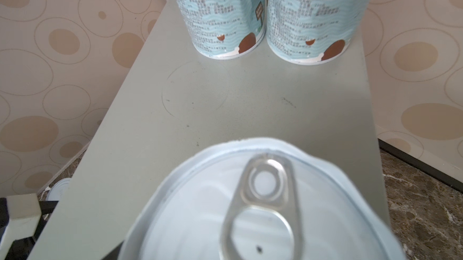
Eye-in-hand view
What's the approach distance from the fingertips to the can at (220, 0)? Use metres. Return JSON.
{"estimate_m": 0.084}
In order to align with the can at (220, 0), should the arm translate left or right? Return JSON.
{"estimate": "left"}
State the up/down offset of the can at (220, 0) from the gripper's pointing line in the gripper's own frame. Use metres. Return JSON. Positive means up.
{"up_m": 0.107}
